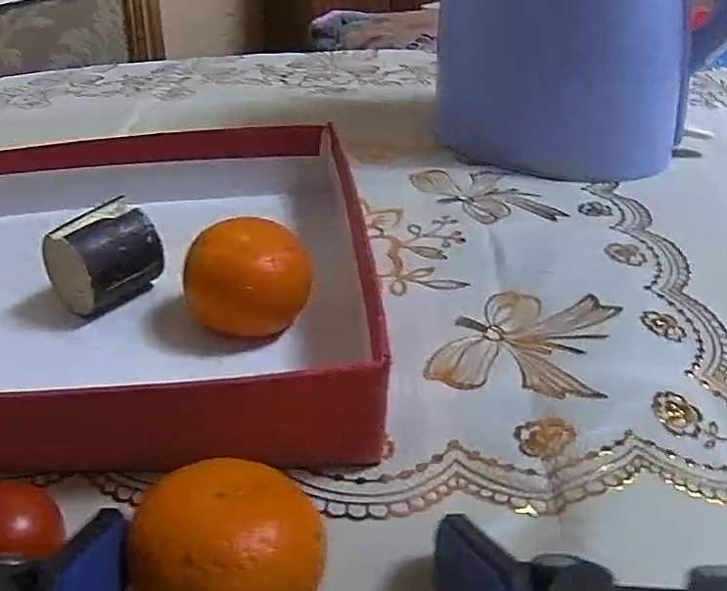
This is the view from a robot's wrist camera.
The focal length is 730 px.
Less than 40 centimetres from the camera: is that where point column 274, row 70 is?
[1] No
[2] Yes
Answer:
1
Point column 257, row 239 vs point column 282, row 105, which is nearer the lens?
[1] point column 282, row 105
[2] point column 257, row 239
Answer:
2
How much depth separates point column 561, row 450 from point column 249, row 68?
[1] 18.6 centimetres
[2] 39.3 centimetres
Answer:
2
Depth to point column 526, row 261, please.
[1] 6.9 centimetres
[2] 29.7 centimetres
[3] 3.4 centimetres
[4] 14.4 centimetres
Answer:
2
